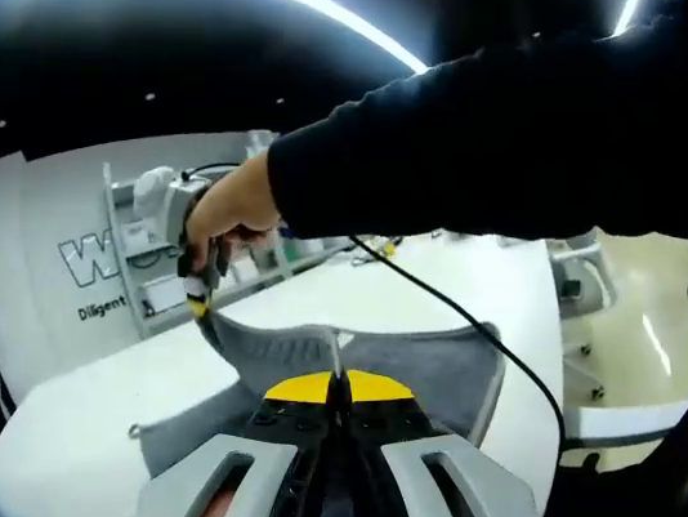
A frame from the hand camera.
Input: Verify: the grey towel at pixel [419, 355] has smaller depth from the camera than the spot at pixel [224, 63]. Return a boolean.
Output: True
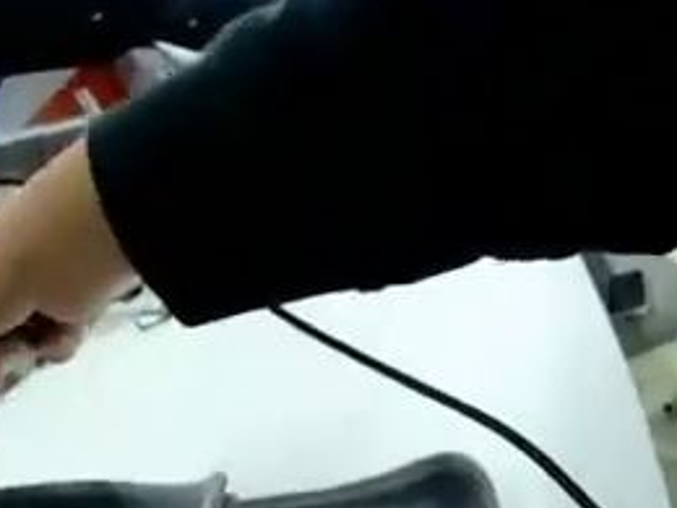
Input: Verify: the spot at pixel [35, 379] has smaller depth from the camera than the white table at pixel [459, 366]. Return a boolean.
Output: False
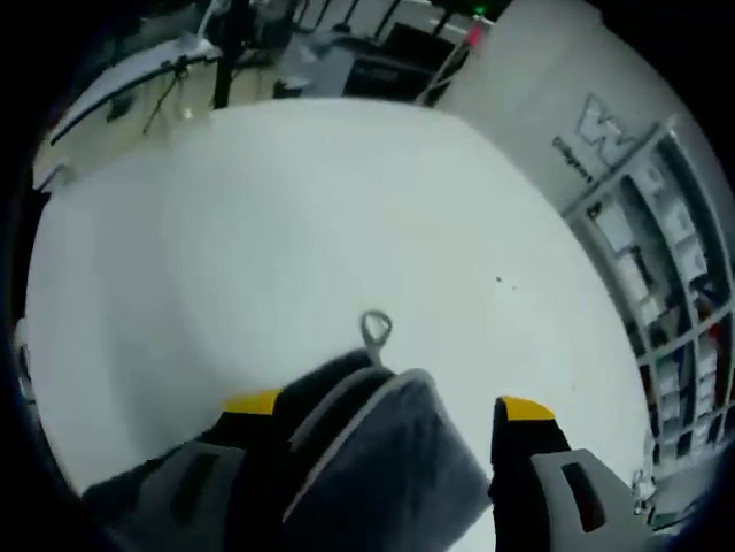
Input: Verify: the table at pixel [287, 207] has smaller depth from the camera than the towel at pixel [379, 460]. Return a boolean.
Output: False
